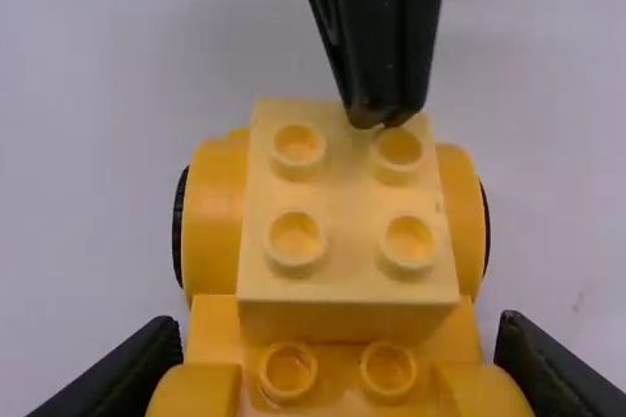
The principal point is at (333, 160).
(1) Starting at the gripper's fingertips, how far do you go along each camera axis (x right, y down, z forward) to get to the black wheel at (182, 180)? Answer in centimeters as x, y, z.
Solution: [-3.0, -3.1, 0.2]
